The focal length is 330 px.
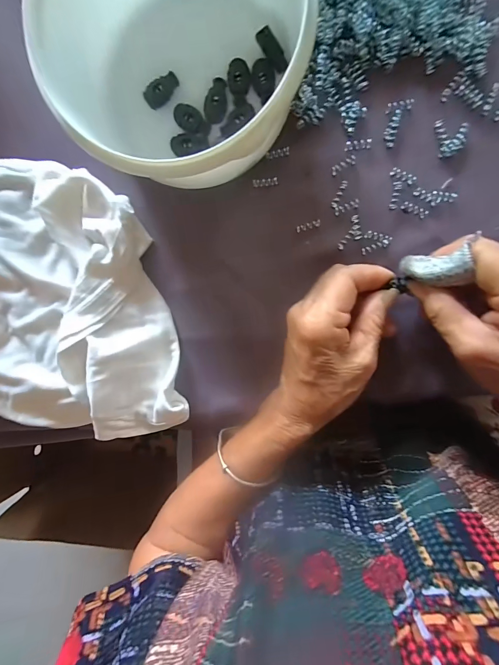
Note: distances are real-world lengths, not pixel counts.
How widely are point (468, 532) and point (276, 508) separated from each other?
11.7cm

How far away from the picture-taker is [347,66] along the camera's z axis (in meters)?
0.23

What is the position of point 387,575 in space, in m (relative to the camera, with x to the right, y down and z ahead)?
(0.079, 0.140, 0.189)

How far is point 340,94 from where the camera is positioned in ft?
0.78

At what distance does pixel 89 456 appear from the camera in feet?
2.48

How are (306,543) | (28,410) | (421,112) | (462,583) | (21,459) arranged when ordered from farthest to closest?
(21,459), (28,410), (421,112), (306,543), (462,583)

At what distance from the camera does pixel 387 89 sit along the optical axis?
23.7cm

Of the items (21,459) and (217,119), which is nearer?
(217,119)

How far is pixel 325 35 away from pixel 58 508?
835 mm

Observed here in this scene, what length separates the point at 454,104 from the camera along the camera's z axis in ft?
0.77

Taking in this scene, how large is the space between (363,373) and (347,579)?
118 millimetres

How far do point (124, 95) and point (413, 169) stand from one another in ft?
0.74

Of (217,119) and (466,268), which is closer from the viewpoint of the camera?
(466,268)

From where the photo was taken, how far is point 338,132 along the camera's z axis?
244 millimetres

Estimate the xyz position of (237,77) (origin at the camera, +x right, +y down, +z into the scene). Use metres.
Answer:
(-0.009, -0.186, 0.240)

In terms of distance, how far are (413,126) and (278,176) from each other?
103 millimetres

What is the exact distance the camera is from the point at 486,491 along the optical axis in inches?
8.69

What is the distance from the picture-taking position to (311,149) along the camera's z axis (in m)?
0.25

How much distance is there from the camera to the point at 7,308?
259 mm

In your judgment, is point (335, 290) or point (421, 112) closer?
point (335, 290)

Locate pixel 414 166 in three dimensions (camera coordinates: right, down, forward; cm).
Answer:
(12.2, -12.3, 24.3)

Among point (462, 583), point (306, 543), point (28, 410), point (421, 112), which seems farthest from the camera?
point (28, 410)

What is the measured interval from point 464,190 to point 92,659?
403 millimetres
